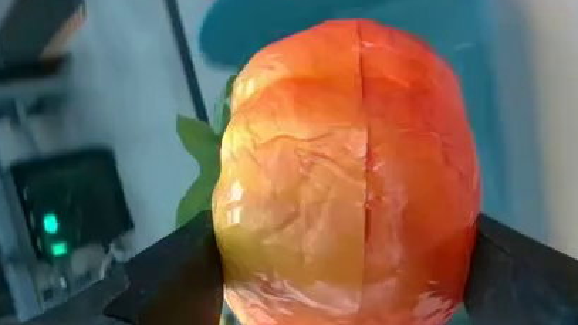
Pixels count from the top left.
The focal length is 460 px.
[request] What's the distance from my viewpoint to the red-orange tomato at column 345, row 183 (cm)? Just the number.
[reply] 8.3
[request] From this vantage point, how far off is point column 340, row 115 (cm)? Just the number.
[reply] 8.6
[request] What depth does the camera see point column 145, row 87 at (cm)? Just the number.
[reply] 199.8
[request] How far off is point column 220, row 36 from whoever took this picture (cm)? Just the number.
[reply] 22.5
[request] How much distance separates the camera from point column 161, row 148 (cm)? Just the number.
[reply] 203.5
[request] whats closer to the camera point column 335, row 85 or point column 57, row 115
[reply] point column 335, row 85
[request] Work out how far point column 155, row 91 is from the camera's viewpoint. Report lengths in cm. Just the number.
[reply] 195.2
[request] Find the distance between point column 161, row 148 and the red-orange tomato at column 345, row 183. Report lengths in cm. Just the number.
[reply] 203.5
